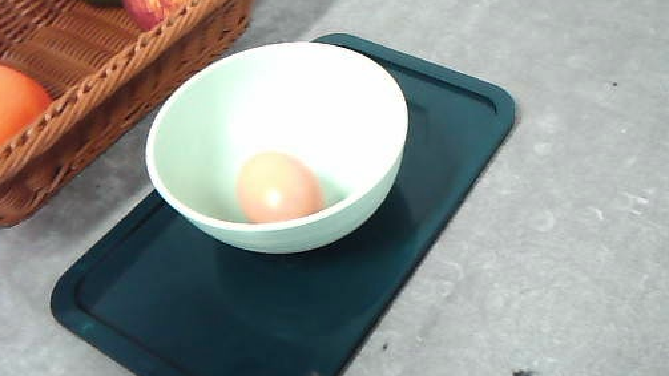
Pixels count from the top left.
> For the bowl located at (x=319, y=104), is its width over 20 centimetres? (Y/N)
N.
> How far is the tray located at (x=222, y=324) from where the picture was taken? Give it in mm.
Roughly 314 millimetres.
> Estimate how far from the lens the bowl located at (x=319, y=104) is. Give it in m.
Roughly 0.358 metres.
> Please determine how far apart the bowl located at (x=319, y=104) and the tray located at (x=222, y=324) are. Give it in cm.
Roughly 14.0 centimetres.
